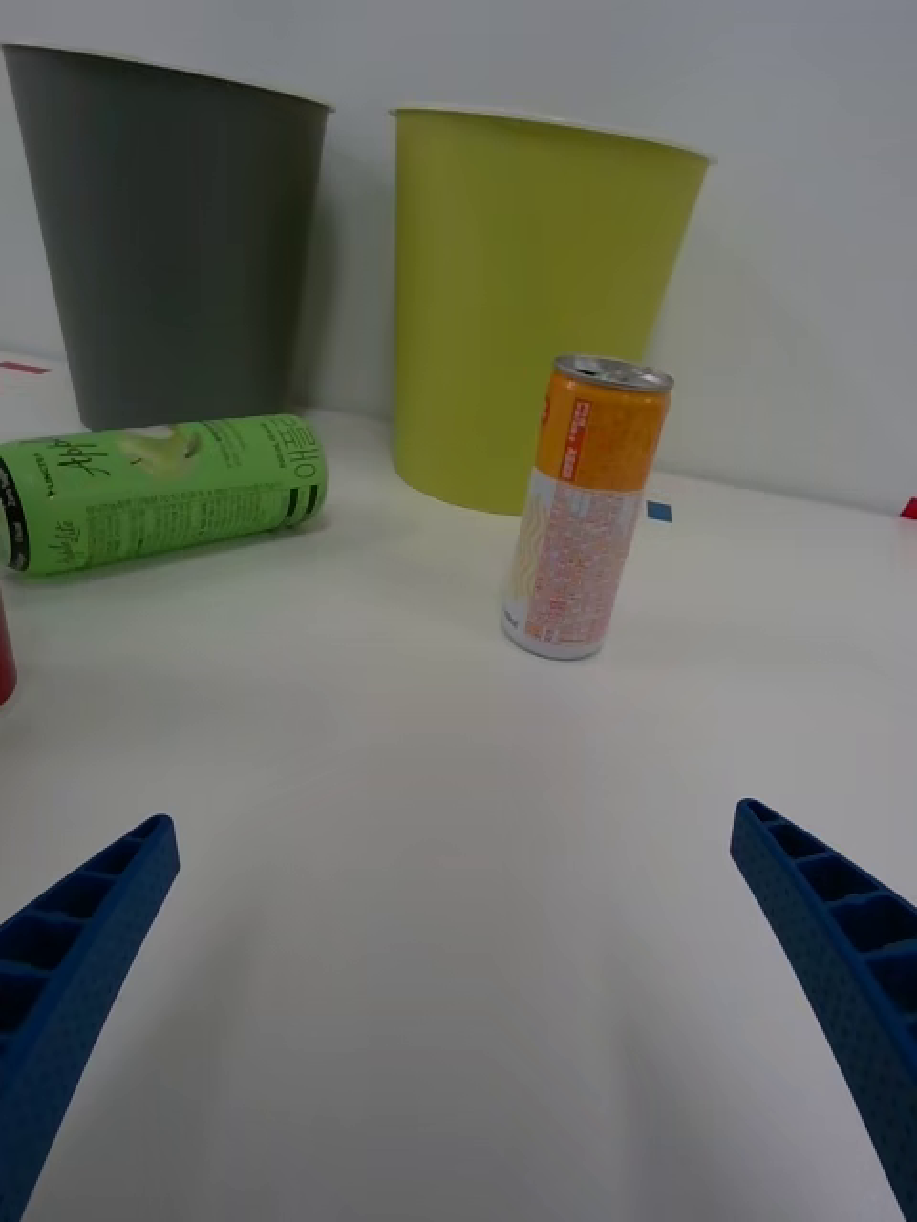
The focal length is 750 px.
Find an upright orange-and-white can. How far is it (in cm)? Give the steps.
Location: (585, 508)
Edges: (543, 656), (616, 362)
Apparent size = sqrt((616 - 543)^2 + (656 - 362)^2) = 303 px
Real size: about 13.7 cm
Distance = focal length * real size / apparent size = 750 * 13.7 / 303 = 33.9 cm
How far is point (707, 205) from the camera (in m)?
0.558
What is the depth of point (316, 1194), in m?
0.161
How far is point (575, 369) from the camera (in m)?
0.309
